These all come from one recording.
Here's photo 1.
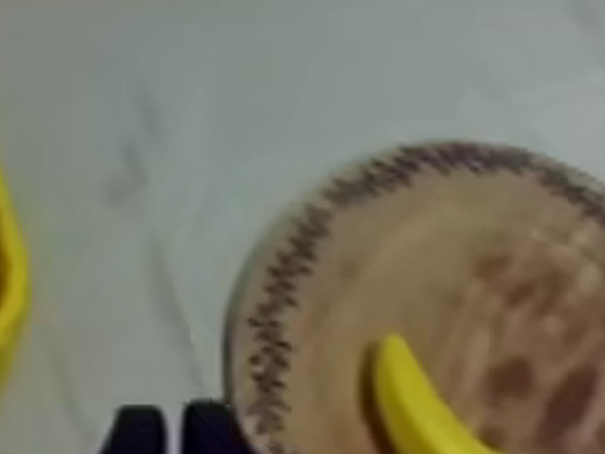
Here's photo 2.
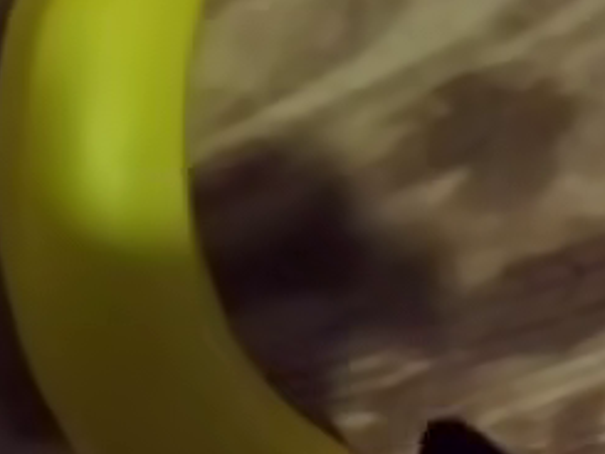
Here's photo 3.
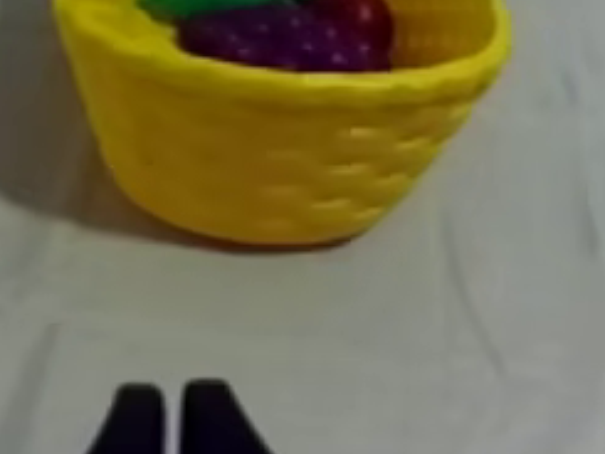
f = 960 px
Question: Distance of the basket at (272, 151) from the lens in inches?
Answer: The z-distance from the camera to the basket at (272, 151) is 14.4 in.

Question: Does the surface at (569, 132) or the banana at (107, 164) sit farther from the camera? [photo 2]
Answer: Of the surface at (569, 132) and the banana at (107, 164), the more remote from the camera is the surface at (569, 132).

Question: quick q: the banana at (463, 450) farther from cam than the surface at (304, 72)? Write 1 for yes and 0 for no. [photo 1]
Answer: 0

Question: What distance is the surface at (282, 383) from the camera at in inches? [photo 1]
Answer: Relative to the camera, the surface at (282, 383) sits at a depth of 21.7 in.

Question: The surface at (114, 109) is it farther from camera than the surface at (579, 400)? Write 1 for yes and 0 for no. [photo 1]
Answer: 1

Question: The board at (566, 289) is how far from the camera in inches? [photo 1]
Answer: The range from the camera to the board at (566, 289) is 23.4 in.

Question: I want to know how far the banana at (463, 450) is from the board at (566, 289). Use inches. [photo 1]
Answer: The estimated distance from the board at (566, 289) to the banana at (463, 450) is 5.5 in.

